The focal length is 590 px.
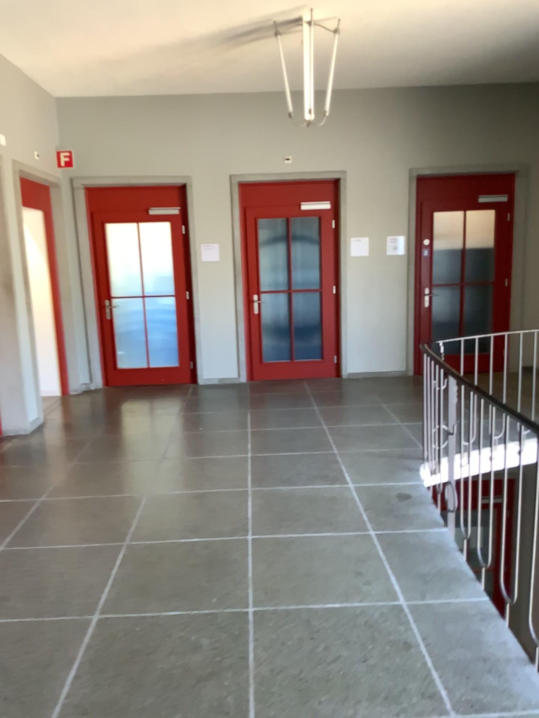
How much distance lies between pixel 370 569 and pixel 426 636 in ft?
1.78

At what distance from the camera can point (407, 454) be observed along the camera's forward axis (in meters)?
4.49

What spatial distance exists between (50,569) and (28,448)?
2094 mm

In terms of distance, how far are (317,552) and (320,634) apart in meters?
0.68

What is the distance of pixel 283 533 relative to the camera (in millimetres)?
3342

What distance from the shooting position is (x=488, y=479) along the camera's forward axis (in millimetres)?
2695

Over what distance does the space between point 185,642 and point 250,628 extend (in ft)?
0.89

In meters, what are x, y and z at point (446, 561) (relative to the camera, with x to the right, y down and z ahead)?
(0.90, 1.06, 2.97)

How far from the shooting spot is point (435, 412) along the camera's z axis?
11.4ft

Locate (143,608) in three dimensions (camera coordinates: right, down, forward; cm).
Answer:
(-56, 116, 265)

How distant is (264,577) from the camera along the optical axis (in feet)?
9.45

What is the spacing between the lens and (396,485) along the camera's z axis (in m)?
3.92

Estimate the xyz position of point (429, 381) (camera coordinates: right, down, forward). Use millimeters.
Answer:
(984, 185, 3605)

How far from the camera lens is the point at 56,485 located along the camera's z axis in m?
4.10

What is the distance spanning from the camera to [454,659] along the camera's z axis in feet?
7.47

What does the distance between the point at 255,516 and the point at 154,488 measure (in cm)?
83

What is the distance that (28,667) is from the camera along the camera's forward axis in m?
2.28
